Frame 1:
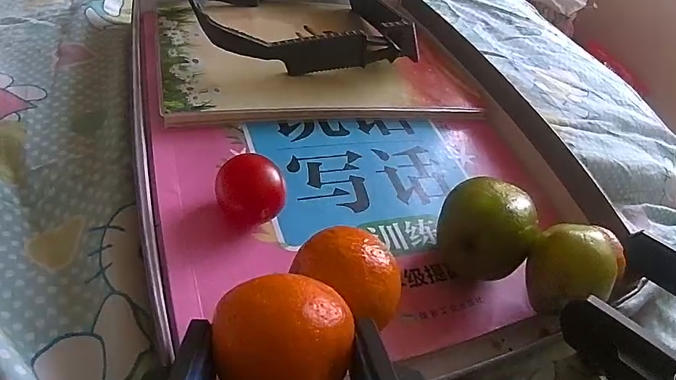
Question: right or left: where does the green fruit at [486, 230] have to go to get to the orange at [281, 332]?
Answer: Left.

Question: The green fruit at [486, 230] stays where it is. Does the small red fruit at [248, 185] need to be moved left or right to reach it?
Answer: Right.

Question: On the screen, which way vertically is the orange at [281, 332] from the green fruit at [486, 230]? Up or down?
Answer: Down.

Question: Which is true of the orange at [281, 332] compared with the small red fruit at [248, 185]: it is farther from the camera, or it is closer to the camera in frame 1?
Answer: Closer.

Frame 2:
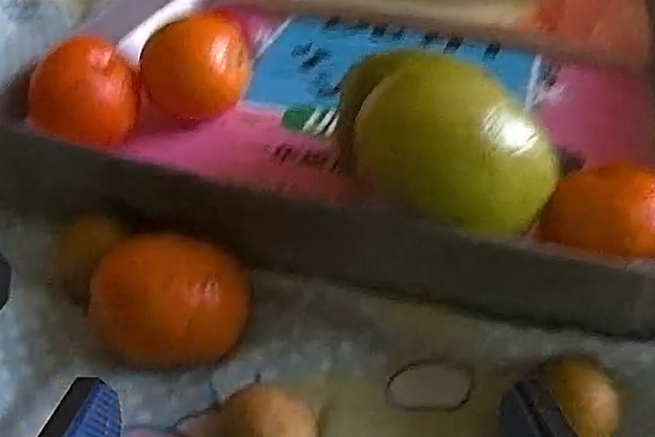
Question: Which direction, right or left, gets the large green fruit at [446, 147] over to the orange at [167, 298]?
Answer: Left.

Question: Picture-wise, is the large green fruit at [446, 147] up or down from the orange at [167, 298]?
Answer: Up.

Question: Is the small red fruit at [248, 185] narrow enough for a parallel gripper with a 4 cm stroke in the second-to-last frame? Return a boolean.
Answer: True

